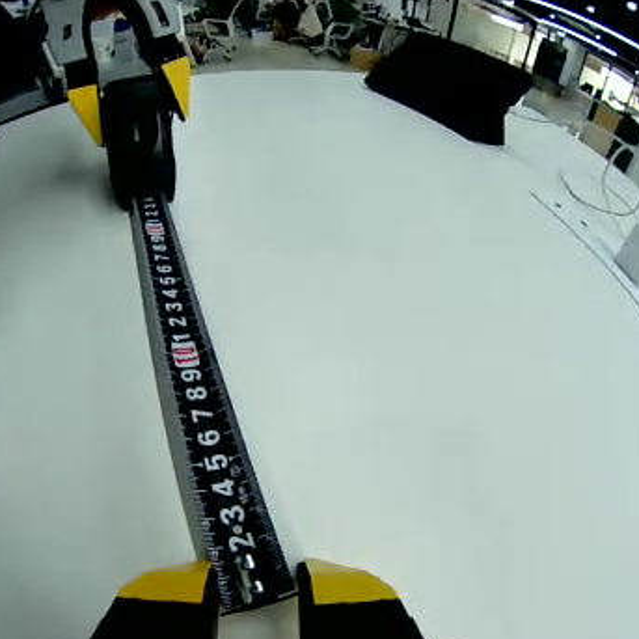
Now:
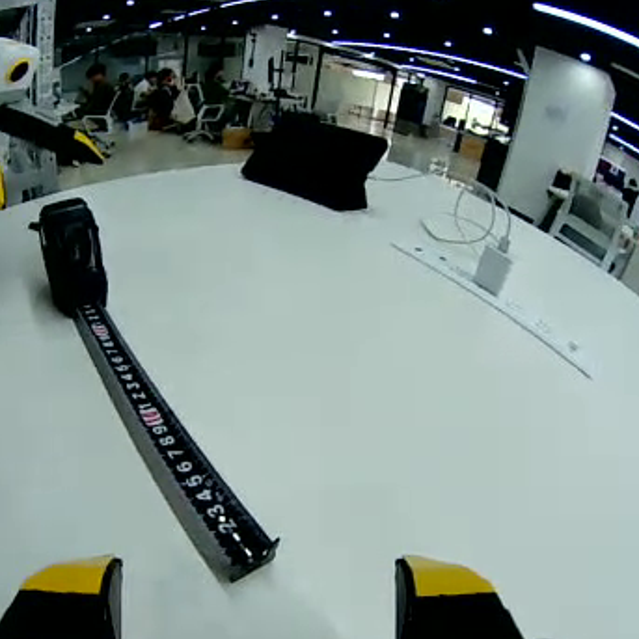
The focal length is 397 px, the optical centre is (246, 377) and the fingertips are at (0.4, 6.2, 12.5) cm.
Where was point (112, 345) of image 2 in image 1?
[165, 250]
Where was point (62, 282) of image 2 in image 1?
[121, 169]
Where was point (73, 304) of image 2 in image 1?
[131, 194]
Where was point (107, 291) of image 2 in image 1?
[175, 184]
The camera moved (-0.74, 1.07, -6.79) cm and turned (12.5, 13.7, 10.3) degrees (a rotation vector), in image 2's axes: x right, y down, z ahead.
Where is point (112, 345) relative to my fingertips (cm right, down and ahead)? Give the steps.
Same point in image 1: (165, 250)
Lens distortion: small
With the camera's turn undone = (165, 250) rotated by (-12.5, -13.7, -10.3) degrees = (50, 360)
Disparity in x = 50 - 112 = -62 px
Pixels from centre = 50 - 246 = -196 px
Depth = (focal length · move right - pixels from centre · move ahead) / disparity = (397 · (-0.74) - (-196) · (-6.79)) / (-62) = (-293.78 - 1330.84) / (-62) = -1624.62 / (-62) = 26.2 cm
Right of the camera ≈ -9.2 cm
Down from the camera ≈ -2.2 cm
From the fingertips = (right, down, depth) - fingertips = (-9.2, -2.2, 26.2) - (0.4, 6.2, 12.5) = (-9.6, -8.4, 13.7) cm
Would closing now pinch that exact spot? no
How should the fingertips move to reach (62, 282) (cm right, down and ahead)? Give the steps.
Same point in image 1: (121, 169)
Lens distortion: noticeable, but triangulation still works here
With the camera's turn undone = (121, 169) rotated by (-12.5, -13.7, -10.3) degrees = (-8, 286)
Disparity in x = -8 - 62 = -70 px
Pixels from centre = -8 - 246 = -254 px
Depth = (focal length · move right - pixels from centre · move ahead) / disparity = (397 · (-0.74) - (-254) · (-6.79)) / (-70) = (-293.78 - 1724.66) / (-70) = -2018.44 / (-70) = 28.8 cm
Right of the camera ≈ -14.9 cm
Down from the camera ≈ -7.7 cm
From the fingertips = (right, down, depth) - fingertips = (-14.9, -7.7, 28.8) - (0.4, 6.2, 12.5) = (-15.3, -13.9, 16.3) cm
Would closing now pinch that exact spot? no
